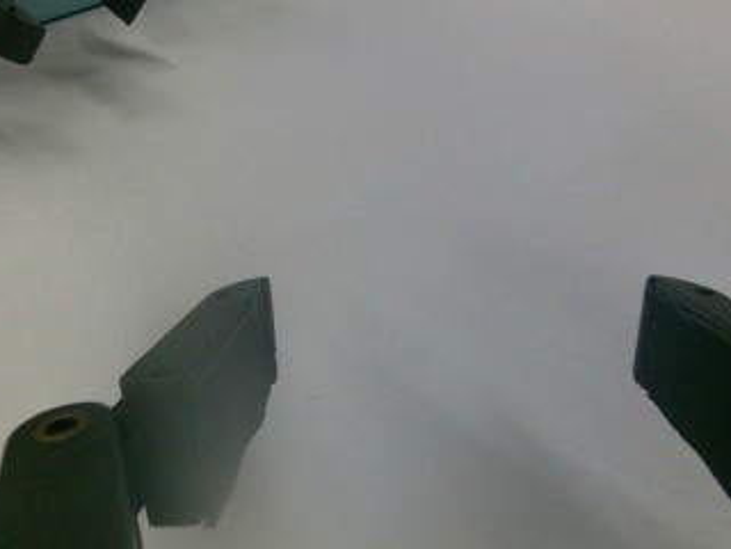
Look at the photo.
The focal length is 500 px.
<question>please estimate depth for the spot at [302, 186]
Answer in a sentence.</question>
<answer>The camera sees the spot at [302, 186] at a depth of 21.4 cm.</answer>
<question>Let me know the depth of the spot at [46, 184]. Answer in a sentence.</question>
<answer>The camera sees the spot at [46, 184] at a depth of 23.7 cm.</answer>
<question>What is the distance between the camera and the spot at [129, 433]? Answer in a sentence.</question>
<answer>The estimated depth of the spot at [129, 433] from the camera is 6.7 cm.</answer>
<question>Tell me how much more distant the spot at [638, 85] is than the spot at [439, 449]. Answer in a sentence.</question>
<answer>Subtracting the depth of the spot at [439, 449] from that of the spot at [638, 85] gives 9.9 cm.</answer>
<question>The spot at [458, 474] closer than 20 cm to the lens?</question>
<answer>yes</answer>
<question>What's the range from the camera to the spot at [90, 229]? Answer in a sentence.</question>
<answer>The spot at [90, 229] lies at roughly 21.3 cm from the camera.</answer>
